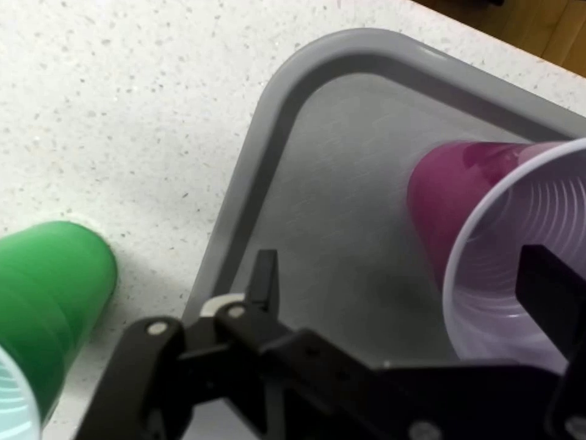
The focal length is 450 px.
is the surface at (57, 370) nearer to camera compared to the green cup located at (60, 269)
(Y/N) Y
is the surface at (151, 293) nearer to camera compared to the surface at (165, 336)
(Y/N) N
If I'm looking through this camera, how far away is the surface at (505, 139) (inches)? 9.4
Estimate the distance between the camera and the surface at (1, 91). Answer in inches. 9.2
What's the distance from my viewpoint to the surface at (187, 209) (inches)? 10.0
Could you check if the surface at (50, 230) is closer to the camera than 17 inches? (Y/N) Y
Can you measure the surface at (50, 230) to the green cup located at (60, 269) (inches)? 1.5
